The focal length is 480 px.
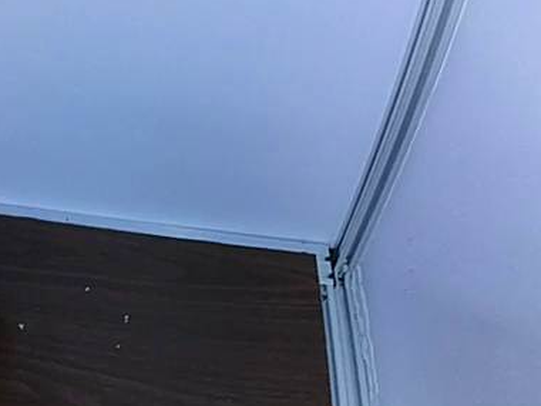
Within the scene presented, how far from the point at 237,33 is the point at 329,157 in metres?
0.182

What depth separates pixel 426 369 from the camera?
39.0cm

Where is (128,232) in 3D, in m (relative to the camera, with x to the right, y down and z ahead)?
(-0.175, 0.037, 0.579)

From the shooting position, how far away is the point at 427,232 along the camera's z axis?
44.9 centimetres

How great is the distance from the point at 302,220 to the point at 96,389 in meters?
0.331

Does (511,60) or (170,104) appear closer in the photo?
(511,60)

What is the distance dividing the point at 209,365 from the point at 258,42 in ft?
1.083

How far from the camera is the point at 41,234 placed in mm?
545

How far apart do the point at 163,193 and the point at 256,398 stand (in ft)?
0.899

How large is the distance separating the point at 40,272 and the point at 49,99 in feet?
0.654

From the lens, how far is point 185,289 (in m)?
0.530

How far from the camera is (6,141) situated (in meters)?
0.525

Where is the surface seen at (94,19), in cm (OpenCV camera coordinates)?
(-17.4, -18.9, 44.4)

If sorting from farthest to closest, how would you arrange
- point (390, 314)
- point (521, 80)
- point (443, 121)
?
point (390, 314) > point (443, 121) > point (521, 80)

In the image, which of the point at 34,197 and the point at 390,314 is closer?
the point at 390,314

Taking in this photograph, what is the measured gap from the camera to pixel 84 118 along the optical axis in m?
0.516

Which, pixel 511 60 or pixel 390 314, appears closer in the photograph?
pixel 511 60

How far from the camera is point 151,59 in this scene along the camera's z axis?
47.7 centimetres

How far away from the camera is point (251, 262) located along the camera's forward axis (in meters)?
0.585

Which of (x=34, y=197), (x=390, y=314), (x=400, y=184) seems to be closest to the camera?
(x=390, y=314)

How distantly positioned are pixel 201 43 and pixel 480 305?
35.5 centimetres

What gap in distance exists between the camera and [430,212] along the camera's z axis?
45.0 cm

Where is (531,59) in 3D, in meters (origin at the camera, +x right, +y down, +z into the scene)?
(0.197, -0.106, 0.315)
